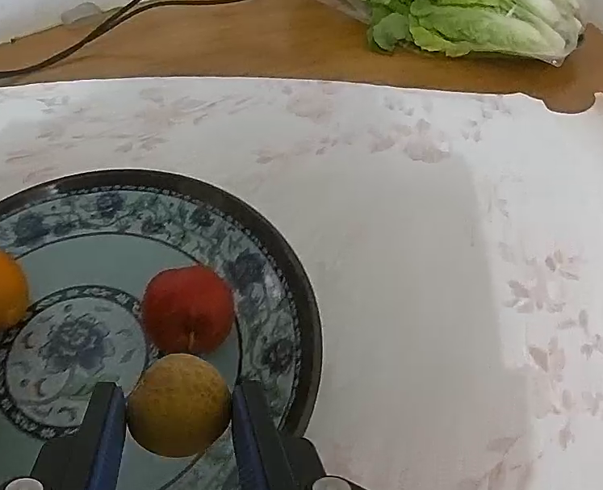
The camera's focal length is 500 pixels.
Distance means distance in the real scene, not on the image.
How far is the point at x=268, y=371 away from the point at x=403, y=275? The distance of the point at x=268, y=371 from the point at x=403, y=275 is about 72mm.
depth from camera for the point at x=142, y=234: Looking through the camera, the point at x=142, y=234 is about 205mm away.
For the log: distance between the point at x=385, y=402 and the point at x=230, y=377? The direct distance between the point at x=385, y=402 and the point at x=230, y=377 works out to 54mm.
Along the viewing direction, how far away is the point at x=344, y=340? The distance from the camera to the point at x=344, y=340 is 180mm.
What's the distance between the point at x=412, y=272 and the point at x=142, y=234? Measured point to point, the point at x=412, y=272 and the point at x=142, y=234 are 115mm apart.
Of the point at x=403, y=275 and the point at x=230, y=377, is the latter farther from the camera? No.
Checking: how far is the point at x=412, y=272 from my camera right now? The z-distance from the camera to the point at x=412, y=272 is 201mm.
